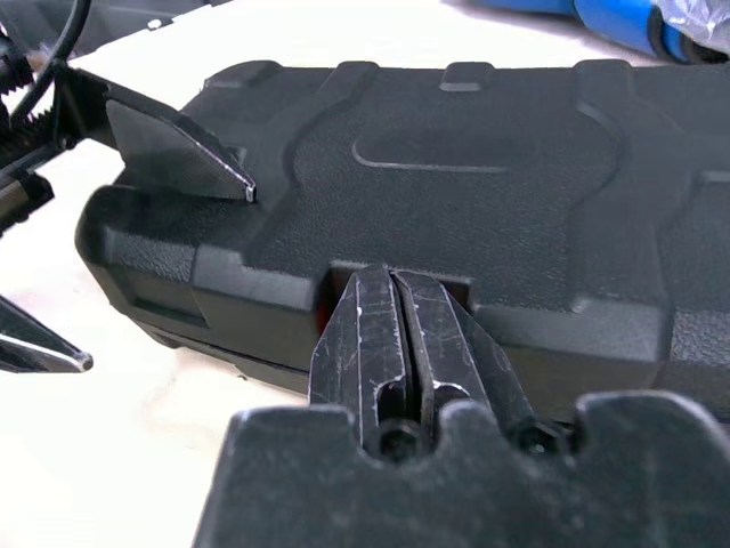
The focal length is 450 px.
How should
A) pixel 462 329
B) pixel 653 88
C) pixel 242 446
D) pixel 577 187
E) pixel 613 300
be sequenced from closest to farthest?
pixel 242 446, pixel 462 329, pixel 613 300, pixel 577 187, pixel 653 88

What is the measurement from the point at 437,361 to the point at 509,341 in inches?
1.84

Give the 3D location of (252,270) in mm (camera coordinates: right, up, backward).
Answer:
(-30, 1, -126)

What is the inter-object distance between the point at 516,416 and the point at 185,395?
0.145m

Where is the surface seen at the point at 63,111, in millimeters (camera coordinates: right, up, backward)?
(-98, 54, -147)

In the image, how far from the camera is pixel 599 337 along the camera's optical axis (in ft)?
0.329

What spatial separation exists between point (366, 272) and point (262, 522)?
7.0 centimetres

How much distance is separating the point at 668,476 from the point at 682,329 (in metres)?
0.073

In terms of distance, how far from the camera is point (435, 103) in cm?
17.1

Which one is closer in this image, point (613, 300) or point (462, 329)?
point (462, 329)

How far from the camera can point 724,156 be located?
0.432 ft

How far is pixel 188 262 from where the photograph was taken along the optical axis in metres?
0.133

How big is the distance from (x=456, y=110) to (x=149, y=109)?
0.106 m

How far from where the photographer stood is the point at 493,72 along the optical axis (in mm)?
181

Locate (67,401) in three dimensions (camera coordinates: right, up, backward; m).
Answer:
(-0.115, -0.051, -0.175)

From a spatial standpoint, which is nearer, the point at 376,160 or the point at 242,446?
the point at 242,446

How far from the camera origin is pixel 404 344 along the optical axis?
7.1cm

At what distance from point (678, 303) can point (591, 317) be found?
20 mm

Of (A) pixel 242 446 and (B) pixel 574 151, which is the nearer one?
(A) pixel 242 446

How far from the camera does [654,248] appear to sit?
111 millimetres

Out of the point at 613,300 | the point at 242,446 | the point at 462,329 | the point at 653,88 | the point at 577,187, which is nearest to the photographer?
the point at 242,446

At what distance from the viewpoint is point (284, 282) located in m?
0.122

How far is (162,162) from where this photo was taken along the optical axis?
0.146m
